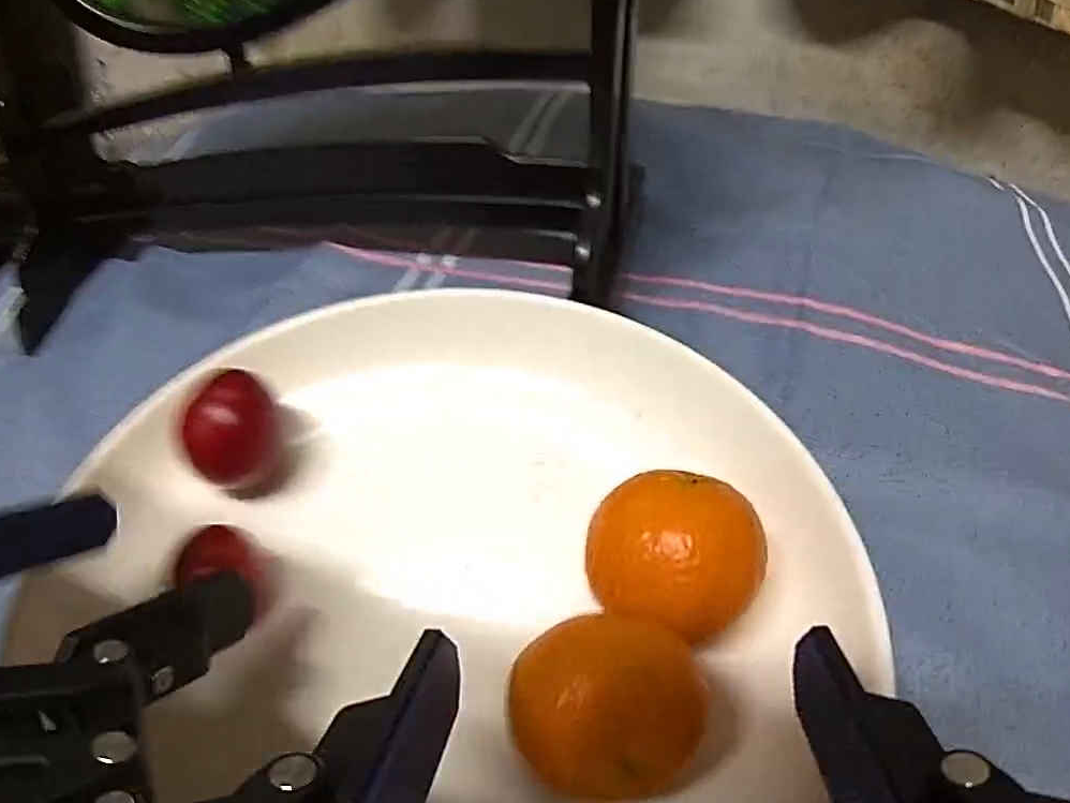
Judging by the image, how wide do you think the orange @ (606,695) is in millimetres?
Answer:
It's about 42 millimetres across.
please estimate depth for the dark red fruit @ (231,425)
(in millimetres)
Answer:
About 173 millimetres.
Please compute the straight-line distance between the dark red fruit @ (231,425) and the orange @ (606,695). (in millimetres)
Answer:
About 139 millimetres apart.
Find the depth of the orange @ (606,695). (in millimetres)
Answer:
Maybe 126 millimetres.
